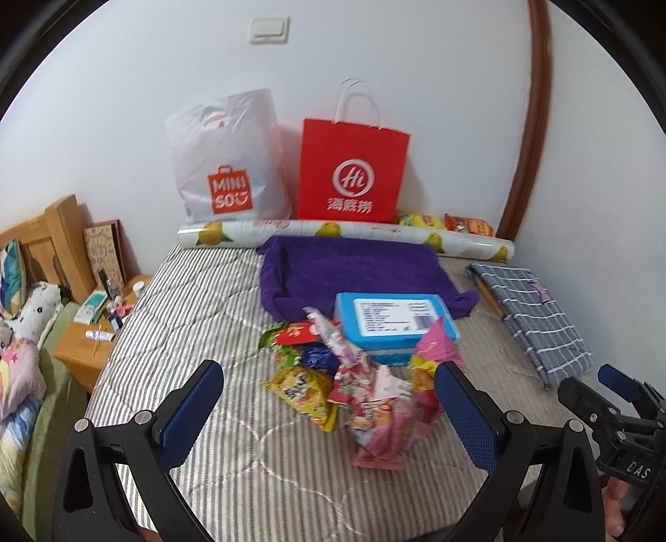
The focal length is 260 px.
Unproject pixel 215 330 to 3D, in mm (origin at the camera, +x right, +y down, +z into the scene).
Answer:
(-167, 60, 347)

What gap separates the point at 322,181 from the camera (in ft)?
1.663

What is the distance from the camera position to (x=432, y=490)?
7.65 inches

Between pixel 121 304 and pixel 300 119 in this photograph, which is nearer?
pixel 300 119

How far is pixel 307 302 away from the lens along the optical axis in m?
0.360

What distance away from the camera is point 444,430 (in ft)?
0.838

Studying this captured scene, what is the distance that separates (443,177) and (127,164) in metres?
0.908

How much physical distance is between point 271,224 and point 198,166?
0.662 ft

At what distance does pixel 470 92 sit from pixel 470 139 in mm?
149

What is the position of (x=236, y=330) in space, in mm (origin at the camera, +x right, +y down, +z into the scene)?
(-136, 60, 353)

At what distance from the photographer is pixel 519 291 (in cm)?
46.7

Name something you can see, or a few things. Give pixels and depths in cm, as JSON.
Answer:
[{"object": "blue box", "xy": [396, 321], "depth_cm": 31.7}, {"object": "yellow packet", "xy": [301, 392], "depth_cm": 24.3}, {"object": "pink bag", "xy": [396, 437], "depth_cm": 19.2}, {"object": "white shopping bag", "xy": [227, 158], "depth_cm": 41.9}, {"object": "purple towel tray", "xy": [349, 271], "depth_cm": 49.4}, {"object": "red paper bag", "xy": [352, 171], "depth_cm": 49.4}]

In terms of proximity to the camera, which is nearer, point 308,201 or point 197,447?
point 197,447

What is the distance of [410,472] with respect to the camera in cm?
21.4

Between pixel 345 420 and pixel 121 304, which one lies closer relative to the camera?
pixel 345 420

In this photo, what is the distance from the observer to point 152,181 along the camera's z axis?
537 mm

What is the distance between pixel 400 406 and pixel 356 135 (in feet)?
1.569

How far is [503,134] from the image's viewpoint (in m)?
0.543
